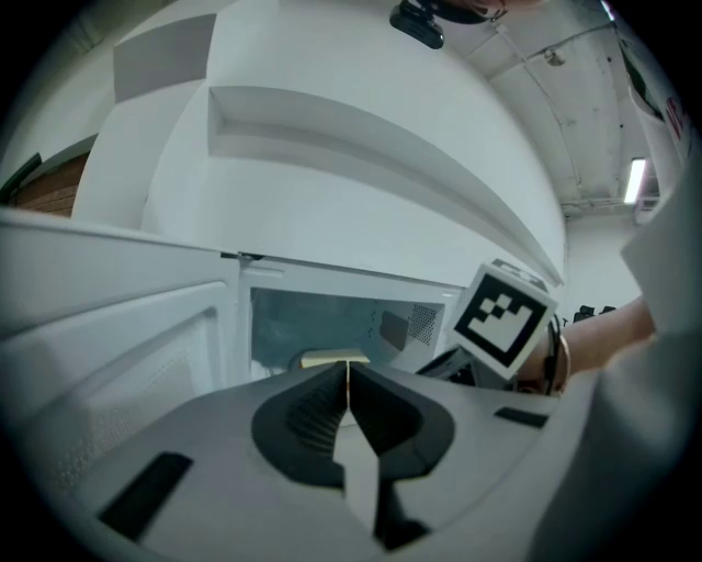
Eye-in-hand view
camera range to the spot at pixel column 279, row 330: 39.6 centimeters
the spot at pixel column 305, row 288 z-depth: 17.1 centimeters
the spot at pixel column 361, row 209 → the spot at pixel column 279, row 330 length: 45.7 centimeters
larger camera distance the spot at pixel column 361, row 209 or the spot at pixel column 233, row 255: the spot at pixel column 361, row 209
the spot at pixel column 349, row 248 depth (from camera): 53.5 centimeters
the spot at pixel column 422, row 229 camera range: 63.0 centimeters
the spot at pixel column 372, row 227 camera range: 55.6 centimeters
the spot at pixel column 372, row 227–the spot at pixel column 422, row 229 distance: 23.4 centimeters
